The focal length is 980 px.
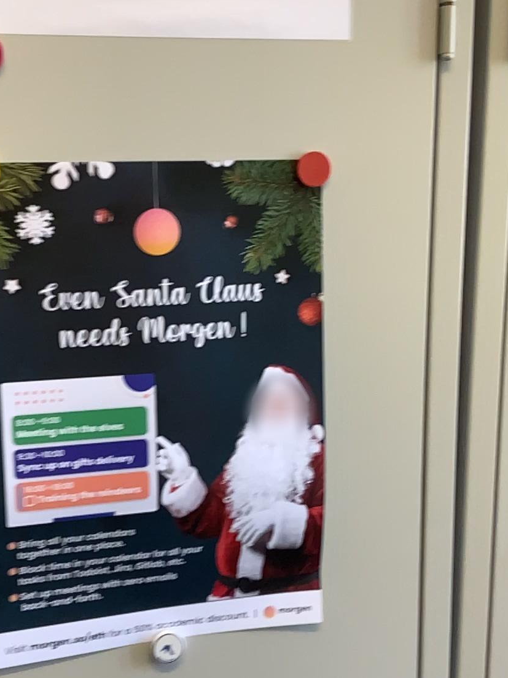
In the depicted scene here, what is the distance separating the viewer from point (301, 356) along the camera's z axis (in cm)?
87

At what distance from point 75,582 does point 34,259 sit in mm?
278

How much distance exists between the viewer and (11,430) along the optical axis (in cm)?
78

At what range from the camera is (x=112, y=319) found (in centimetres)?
80

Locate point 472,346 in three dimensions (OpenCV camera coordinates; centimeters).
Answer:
(20, 1, 93)

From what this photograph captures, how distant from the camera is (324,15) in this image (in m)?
0.82

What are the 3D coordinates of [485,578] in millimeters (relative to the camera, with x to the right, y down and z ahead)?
(225, 233, 975)

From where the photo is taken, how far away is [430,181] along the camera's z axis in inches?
34.8

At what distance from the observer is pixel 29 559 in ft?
2.66

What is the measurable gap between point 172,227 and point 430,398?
0.29 meters

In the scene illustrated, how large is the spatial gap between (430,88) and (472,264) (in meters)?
0.16

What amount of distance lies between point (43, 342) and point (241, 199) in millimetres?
204

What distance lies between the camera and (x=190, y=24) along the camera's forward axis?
2.59 feet

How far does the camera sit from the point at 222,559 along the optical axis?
0.87m

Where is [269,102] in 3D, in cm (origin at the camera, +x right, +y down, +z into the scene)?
(1, -20, 82)

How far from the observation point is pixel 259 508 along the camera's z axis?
865 millimetres

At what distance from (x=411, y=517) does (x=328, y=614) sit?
0.12 metres
